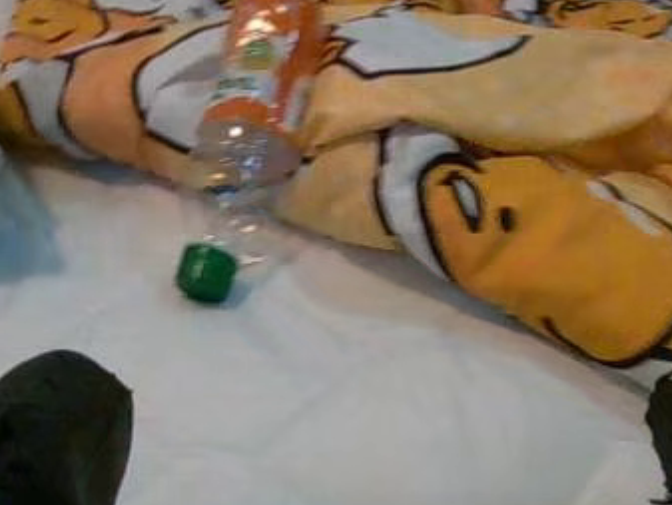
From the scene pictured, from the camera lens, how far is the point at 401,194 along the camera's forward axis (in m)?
0.412

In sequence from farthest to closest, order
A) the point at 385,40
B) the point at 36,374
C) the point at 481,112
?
the point at 385,40 → the point at 481,112 → the point at 36,374

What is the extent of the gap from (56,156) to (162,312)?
20.2 cm

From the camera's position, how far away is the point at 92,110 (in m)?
0.514

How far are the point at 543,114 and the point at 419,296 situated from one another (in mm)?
123

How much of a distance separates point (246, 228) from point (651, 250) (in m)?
0.220

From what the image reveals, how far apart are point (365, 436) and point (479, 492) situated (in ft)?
0.179

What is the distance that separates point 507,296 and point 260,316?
0.125 m

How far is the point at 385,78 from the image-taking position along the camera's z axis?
44.7 cm

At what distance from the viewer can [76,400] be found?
0.287 ft

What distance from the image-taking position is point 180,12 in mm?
725

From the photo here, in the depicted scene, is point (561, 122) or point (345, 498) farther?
point (561, 122)

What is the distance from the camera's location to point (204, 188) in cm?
48.8

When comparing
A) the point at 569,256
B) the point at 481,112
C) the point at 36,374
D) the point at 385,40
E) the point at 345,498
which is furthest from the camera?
the point at 385,40

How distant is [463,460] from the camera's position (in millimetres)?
345

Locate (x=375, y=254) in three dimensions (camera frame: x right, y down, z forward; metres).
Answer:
(0.022, 0.002, 0.455)

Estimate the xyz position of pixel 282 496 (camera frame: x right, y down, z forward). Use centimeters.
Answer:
(-2.3, 10.2, 33.4)

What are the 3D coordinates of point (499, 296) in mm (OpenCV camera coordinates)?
(77, 22, 388)

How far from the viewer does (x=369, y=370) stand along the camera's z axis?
384 millimetres

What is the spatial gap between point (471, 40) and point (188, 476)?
1.015 ft

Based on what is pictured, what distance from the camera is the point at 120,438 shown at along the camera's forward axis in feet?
0.314

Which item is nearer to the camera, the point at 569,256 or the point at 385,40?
the point at 569,256

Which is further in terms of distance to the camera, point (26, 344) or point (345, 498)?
point (26, 344)
